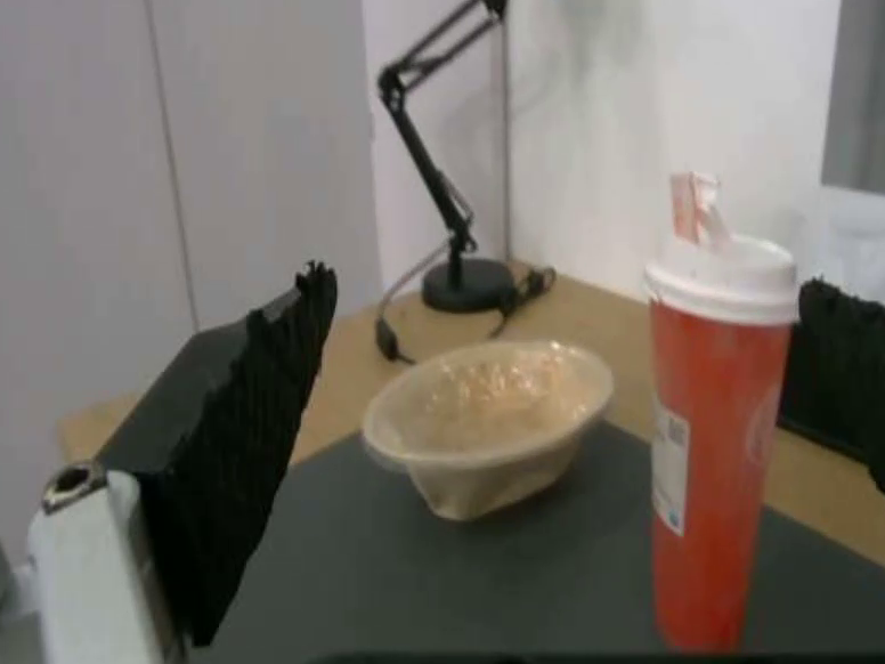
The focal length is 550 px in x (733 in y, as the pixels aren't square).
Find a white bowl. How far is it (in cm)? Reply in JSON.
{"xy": [484, 424], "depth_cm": 48.6}
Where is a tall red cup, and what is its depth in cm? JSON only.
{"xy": [723, 302], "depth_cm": 26.8}
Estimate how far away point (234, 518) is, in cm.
8.2
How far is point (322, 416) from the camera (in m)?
0.544
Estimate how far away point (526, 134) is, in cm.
98.1
